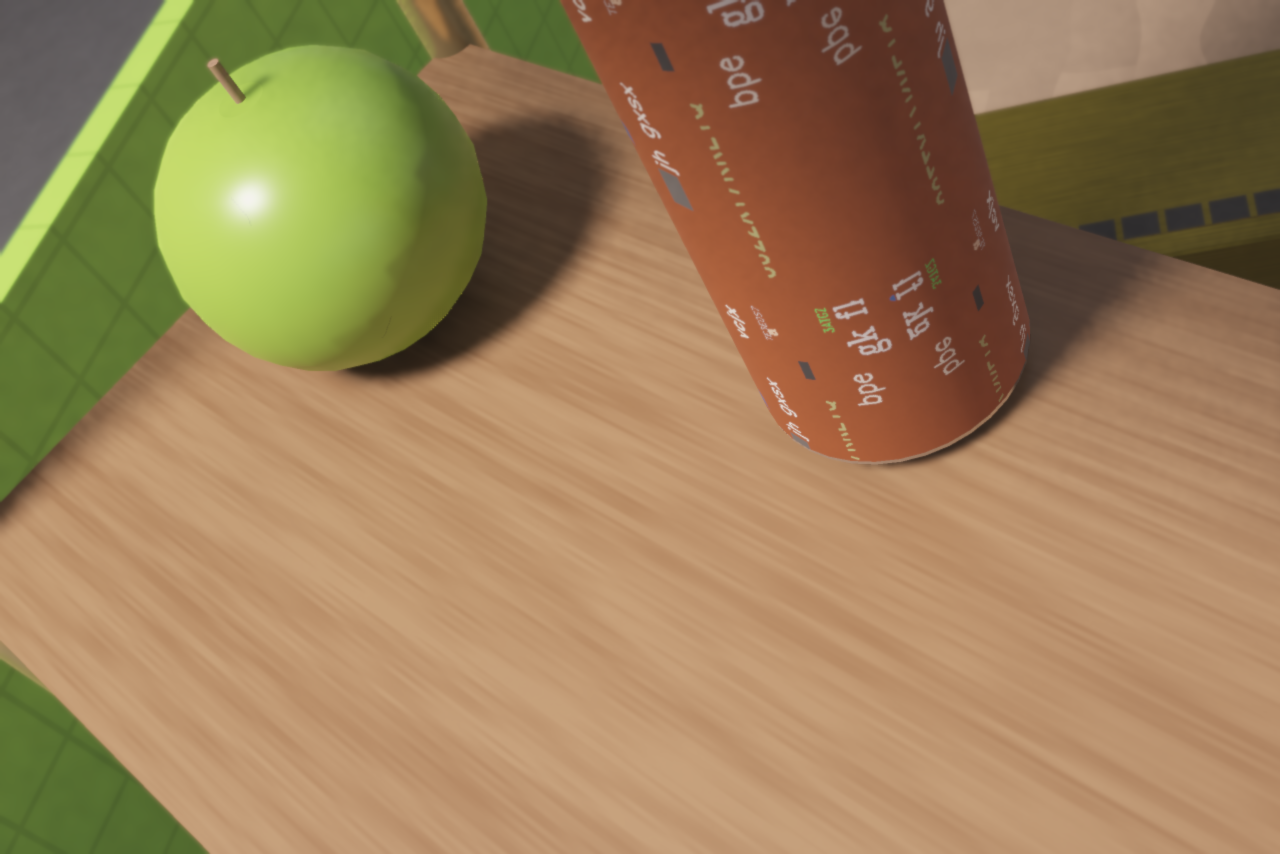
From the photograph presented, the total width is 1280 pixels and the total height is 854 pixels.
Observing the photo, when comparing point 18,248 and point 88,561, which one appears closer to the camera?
point 88,561

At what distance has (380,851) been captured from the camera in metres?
0.270

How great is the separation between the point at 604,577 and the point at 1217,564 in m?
0.111

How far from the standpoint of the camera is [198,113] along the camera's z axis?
31.6 cm

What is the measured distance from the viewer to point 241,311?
31.2 cm

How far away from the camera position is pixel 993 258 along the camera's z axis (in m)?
0.253

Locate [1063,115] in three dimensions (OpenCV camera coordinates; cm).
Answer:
(21.0, -15.5, 73.6)

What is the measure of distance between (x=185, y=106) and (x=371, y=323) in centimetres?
51.1

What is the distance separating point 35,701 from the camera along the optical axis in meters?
0.693

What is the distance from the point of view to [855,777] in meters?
0.245

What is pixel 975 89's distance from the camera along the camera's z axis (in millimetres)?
788

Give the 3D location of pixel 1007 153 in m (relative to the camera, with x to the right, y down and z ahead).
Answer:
(0.182, -0.136, 0.735)

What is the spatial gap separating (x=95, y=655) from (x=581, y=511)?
0.117 metres

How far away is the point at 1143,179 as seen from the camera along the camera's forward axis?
0.693 metres

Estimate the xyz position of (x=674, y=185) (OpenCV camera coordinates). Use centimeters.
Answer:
(0.5, -3.8, 23.0)

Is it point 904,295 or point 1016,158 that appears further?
point 1016,158

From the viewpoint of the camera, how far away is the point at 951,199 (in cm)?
23.5

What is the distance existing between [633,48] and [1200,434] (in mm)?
124

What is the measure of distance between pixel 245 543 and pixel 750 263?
0.151 meters

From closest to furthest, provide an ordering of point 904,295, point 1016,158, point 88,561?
point 904,295 → point 88,561 → point 1016,158

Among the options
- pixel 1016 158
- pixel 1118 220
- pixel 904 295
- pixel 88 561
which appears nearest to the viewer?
pixel 904 295

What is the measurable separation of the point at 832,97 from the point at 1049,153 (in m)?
0.551
